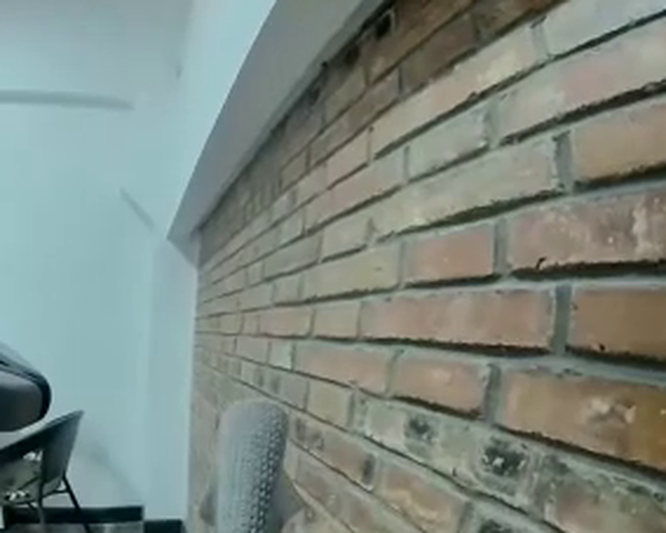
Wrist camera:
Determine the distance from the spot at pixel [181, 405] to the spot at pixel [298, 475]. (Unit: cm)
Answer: 109.9 cm
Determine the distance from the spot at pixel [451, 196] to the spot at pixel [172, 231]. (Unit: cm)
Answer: 130.4 cm
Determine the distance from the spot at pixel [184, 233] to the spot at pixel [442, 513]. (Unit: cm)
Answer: 145.7 cm
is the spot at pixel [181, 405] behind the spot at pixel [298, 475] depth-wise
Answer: yes
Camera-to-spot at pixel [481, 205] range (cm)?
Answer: 32.9 cm
